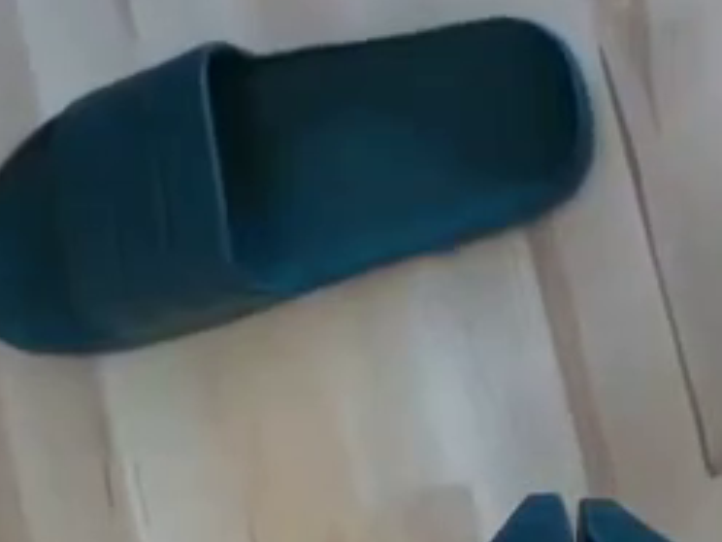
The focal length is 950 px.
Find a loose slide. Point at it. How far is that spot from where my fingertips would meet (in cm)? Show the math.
Where the fingertips would meet: pixel (594, 539), depth ~ 10.9 cm
Loose slide: pixel (275, 170), depth ~ 34.3 cm
Forward = object depth - fingertip depth = 34.3 - 10.9 = 23.4 cm
Right of the fingertips ~ -9.3 cm
Down from the fingertips ~ -9.4 cm
Total distance = sqrt(forward**2 + right**2 + down**2) = sqrt(23.4**2 + (-9.3)**2 + (-9.4)**2) = 26.9 cm
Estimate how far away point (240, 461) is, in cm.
37.1
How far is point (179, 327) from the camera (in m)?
0.35
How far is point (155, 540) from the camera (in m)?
0.37
